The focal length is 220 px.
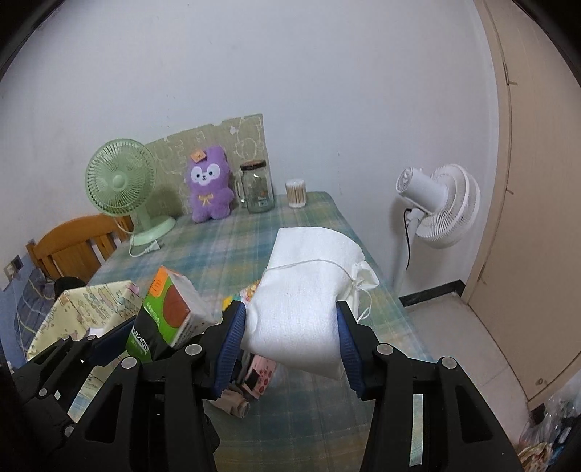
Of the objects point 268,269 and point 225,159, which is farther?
point 225,159

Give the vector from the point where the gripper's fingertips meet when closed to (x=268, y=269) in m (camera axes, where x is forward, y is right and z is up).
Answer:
(0.013, -0.014, 0.024)

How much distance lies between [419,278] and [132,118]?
1427mm

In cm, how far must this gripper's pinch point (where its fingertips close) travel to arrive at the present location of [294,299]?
1.8

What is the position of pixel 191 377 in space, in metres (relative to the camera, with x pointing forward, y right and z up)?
(0.061, -0.032, -0.043)

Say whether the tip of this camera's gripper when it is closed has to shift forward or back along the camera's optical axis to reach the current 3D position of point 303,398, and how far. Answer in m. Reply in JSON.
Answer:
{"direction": "forward", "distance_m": 0.070}

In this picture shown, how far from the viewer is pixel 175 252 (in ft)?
1.643

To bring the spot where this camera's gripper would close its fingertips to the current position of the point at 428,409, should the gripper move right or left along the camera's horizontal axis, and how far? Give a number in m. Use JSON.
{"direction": "right", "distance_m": 0.050}

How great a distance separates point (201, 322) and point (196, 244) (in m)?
0.450

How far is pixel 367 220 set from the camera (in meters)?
0.802

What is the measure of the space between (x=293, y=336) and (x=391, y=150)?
77.0 centimetres

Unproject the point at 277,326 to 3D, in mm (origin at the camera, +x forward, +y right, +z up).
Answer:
(107, -5, -38)

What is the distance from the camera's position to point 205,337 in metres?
0.085

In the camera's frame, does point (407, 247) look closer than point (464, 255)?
Yes

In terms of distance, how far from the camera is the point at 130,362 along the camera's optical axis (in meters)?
0.061

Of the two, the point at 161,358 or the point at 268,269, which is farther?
the point at 268,269

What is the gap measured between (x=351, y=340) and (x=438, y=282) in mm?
1284

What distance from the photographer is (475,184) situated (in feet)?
1.549

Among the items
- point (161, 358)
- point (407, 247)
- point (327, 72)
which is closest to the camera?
point (161, 358)

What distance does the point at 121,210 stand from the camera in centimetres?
48.3

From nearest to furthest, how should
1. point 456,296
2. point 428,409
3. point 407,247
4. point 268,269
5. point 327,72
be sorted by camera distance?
point 428,409 → point 268,269 → point 327,72 → point 407,247 → point 456,296

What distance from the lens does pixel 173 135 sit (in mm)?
579

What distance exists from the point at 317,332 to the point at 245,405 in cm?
15.3

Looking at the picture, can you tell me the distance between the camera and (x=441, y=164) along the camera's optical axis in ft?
2.265

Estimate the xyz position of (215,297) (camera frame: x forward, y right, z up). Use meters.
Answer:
(0.352, -0.121, -0.078)

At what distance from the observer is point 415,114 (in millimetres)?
589

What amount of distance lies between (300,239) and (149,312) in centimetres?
11.0
